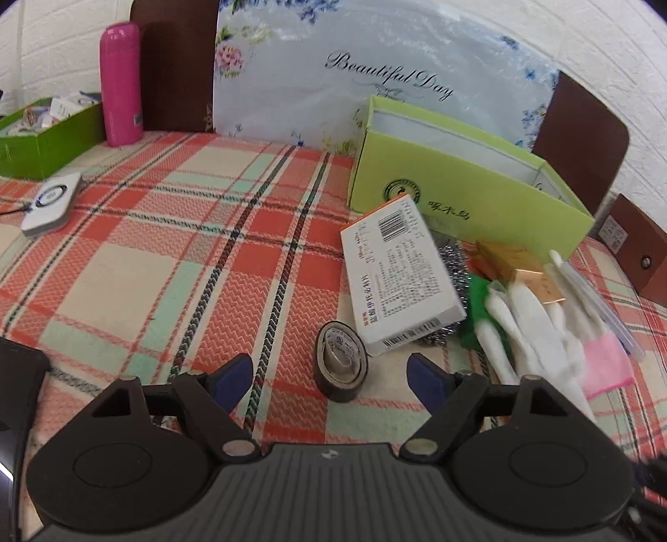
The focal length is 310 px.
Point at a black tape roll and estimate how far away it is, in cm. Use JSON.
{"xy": [342, 361], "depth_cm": 17.0}
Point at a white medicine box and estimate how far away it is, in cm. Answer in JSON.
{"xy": [402, 275], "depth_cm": 19.3}
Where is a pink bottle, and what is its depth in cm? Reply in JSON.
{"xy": [121, 84], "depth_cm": 29.2}
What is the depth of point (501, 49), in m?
0.28
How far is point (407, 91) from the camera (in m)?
0.34
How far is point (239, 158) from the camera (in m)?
0.35
